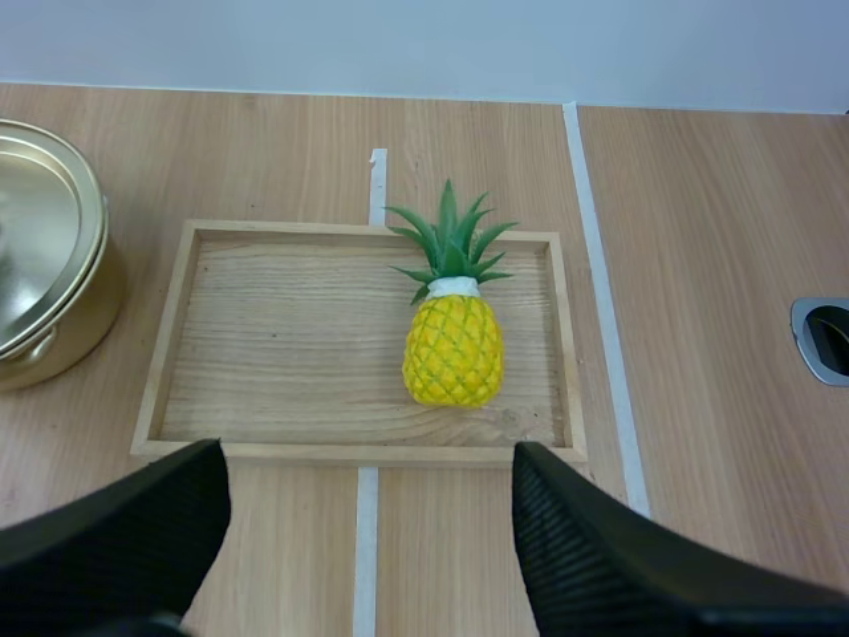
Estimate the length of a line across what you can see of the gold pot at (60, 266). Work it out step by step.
Actual span: about 14.2 cm
Edge pixels: (62, 140), (62, 370)
Span in the image = 370 - 140 = 230 px
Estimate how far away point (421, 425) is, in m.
0.320
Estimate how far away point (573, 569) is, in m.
0.079
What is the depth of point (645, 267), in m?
0.384
